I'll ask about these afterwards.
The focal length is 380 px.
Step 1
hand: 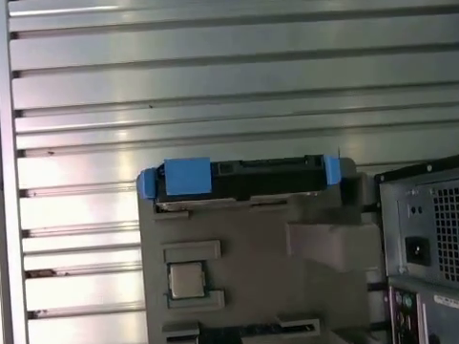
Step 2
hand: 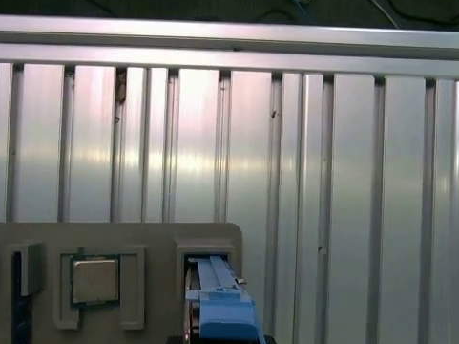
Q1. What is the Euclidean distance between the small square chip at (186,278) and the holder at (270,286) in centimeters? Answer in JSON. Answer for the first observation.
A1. {"result_cm": 8.2}

